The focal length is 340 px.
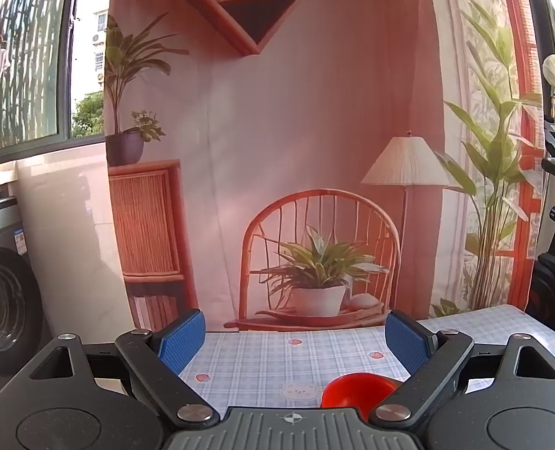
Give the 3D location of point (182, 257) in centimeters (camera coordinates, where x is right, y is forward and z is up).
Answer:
(-24.2, 83.0, -8.2)

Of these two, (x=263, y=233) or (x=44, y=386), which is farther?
(x=263, y=233)

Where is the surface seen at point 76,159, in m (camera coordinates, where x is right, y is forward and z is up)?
(-0.795, 1.138, 0.262)

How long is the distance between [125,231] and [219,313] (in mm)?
333

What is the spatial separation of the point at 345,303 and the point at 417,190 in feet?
1.159

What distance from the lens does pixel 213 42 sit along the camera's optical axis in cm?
71.0

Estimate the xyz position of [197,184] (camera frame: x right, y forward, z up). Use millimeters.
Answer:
(-192, 788, 97)

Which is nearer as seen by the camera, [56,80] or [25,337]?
[25,337]

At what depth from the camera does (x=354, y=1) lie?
0.682 m

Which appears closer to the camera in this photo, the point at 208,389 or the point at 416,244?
the point at 208,389

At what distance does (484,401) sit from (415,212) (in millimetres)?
825

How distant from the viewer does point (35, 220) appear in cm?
118.0

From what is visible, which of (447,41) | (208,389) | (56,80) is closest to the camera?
(208,389)

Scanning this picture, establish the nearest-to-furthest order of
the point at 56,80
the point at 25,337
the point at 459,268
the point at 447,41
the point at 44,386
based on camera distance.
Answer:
the point at 44,386 → the point at 447,41 → the point at 459,268 → the point at 25,337 → the point at 56,80

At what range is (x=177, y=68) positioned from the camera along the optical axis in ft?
2.373

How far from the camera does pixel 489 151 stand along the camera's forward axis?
0.776 meters

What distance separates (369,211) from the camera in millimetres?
812

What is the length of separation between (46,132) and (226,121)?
3.627ft

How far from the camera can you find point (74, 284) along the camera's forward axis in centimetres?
125.0

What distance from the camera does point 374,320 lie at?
0.892 metres

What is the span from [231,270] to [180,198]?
0.222 m

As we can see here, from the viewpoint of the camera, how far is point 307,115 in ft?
2.473

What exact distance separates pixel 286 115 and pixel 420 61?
37.4cm
